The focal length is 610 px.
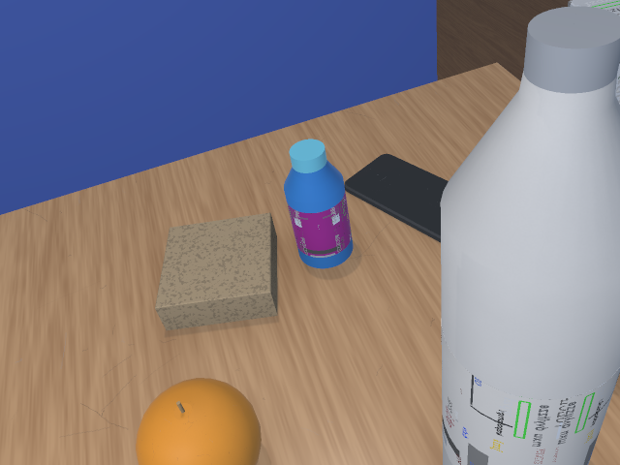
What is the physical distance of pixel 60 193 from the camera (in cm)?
93.8

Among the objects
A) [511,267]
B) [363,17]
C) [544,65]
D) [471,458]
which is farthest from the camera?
[363,17]

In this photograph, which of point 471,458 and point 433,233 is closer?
point 471,458

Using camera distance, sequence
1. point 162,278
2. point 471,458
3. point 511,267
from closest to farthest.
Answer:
point 511,267 < point 471,458 < point 162,278

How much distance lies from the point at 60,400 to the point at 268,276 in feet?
0.656

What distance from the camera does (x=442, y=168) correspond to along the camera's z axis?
2.122ft

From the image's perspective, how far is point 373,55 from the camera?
95.1 cm

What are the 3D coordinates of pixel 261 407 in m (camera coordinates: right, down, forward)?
(-0.038, 0.135, 0.471)

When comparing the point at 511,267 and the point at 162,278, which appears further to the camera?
the point at 162,278

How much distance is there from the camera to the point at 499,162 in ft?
0.739

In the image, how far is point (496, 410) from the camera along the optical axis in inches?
11.53

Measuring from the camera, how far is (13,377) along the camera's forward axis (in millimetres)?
530

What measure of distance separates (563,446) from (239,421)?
194 millimetres

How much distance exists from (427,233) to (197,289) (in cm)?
21.9

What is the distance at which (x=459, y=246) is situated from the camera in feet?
0.798

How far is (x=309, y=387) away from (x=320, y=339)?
0.152 feet

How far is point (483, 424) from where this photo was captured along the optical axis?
309mm

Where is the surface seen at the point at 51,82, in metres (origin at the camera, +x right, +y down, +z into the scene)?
(-0.351, -0.204, 0.829)

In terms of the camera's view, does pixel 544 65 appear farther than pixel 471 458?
No

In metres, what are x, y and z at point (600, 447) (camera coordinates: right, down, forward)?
(0.195, 0.144, 0.409)

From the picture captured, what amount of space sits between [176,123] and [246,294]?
487 mm

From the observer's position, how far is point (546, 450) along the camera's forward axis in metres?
0.306

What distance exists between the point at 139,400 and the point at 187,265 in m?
0.123
